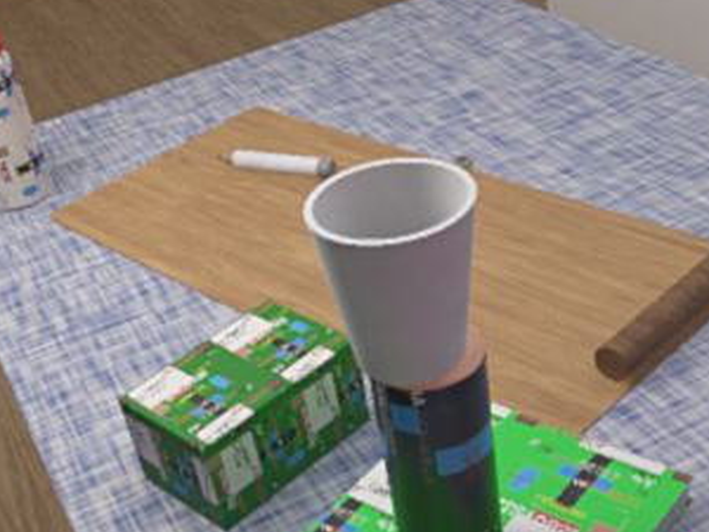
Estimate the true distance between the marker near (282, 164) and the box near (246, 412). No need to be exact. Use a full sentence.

Measured point to point, the marker near (282, 164) and the box near (246, 412) are 41 centimetres apart.

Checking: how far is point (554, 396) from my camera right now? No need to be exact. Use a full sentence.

Point (554, 396) is at a depth of 68 centimetres.

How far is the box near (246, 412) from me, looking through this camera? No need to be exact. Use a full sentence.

The camera sees the box near (246, 412) at a depth of 61 centimetres.

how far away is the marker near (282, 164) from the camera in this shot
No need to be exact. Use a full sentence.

The marker near (282, 164) appears at a camera distance of 98 centimetres.

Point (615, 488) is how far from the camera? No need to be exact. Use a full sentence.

Point (615, 488) has a depth from the camera of 58 centimetres.

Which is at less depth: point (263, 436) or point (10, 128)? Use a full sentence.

From the camera's viewpoint, the closer of point (263, 436) and point (10, 128) is point (263, 436).

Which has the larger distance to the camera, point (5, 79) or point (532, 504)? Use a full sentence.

Of point (5, 79) and point (532, 504), the more remote from the camera is point (5, 79).

